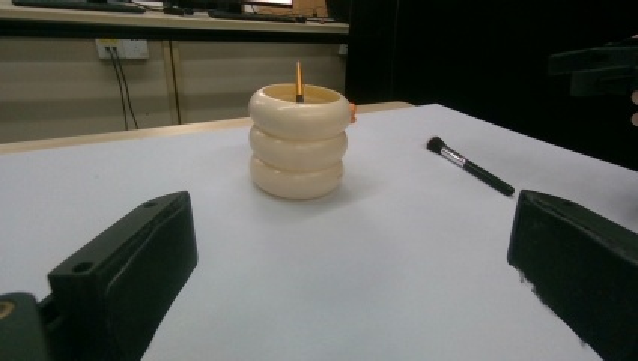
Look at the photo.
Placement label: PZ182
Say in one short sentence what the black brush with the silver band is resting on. The black brush is lying on the white tabletop.
distance the cream ringed holder at pixel 298,140 and the black makeup brush at pixel 471,164
(Unit: m) Answer in JSON. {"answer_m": 0.256}
Which is nearer to the camera, would you say: pixel 423,115 or pixel 68,65? Answer in JSON. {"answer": "pixel 423,115"}
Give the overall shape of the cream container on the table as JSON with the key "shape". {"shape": "cylindrical"}
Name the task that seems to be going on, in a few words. Putting brushes into a holder
Which of the black makeup brush at pixel 471,164 and the cream ringed holder at pixel 298,140 is at the front, depth-wise? Answer in JSON. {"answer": "cream ringed holder"}
I'd like the distance from the camera to pixel 294,324. (Unit: m) Answer in JSON. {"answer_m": 0.207}
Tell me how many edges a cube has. 12 edges
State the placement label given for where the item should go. PZ182
